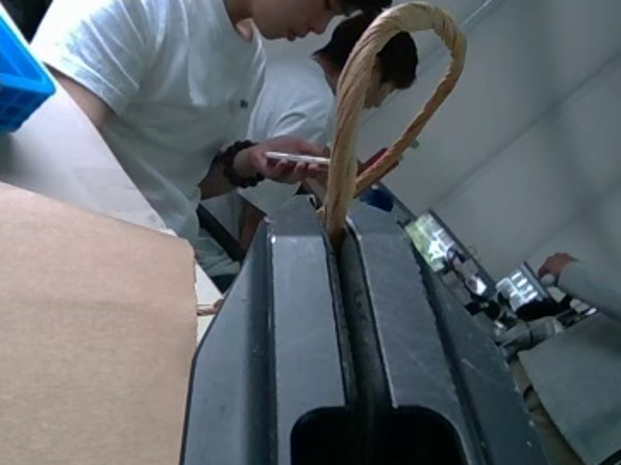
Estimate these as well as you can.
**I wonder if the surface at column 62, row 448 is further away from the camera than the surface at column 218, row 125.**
No

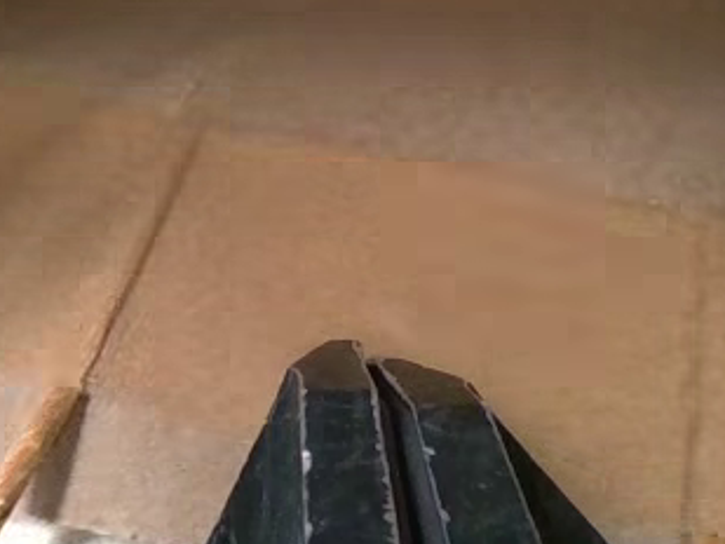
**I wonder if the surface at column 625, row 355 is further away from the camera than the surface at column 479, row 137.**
No

